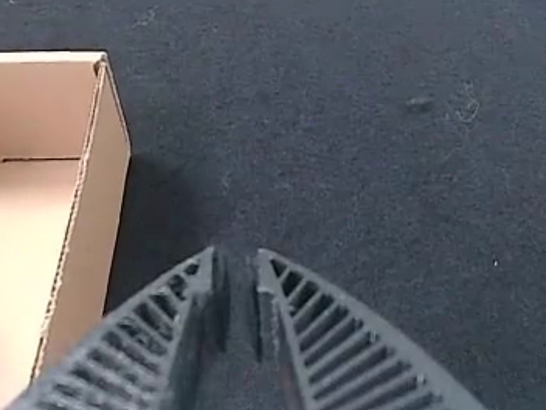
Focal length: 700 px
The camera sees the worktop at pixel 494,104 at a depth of 0.268 m.
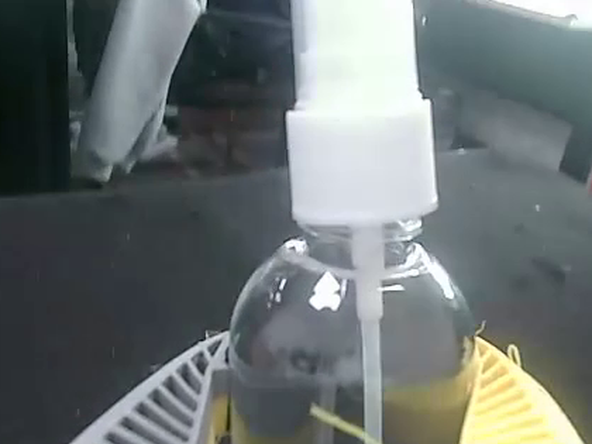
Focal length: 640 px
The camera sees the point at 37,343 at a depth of 0.267 m.
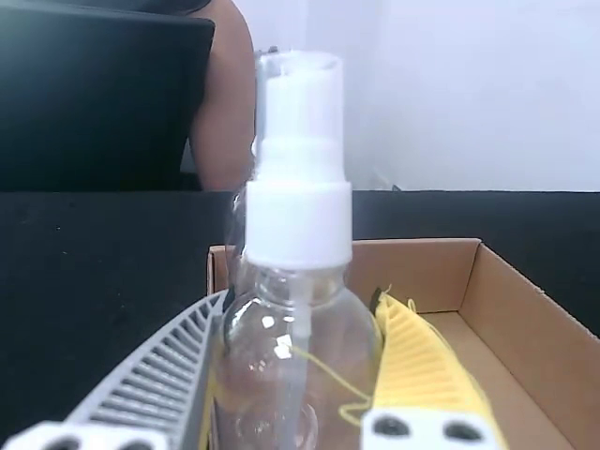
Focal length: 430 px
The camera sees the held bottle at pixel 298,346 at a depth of 0.095 m.
